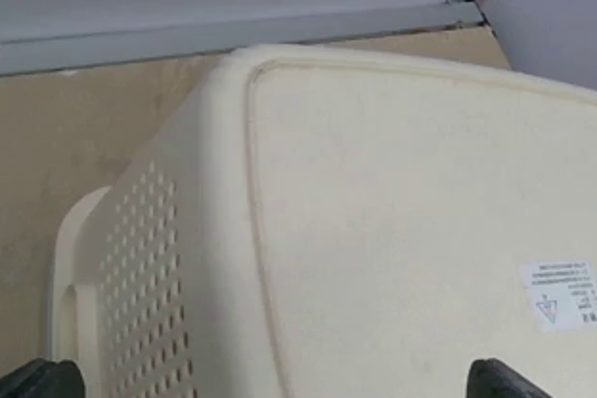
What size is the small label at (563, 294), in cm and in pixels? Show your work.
True size ≈ 3.0 cm
Edges: (557, 262), (570, 328)
Apparent size = √((570 - 557)² + (328 - 262)²) = 67 px
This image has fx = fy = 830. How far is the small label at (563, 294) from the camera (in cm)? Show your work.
Depth = focal length · true size / apparent size = 830 · 3.0 / 67 = 37.2 cm
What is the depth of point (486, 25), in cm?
77.6
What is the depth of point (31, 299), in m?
0.44
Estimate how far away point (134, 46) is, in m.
0.55
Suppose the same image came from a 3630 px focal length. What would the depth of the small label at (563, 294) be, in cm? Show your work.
Depth = focal length · true size / apparent size = 3630 · 3.0 / 67 = 162.5 cm
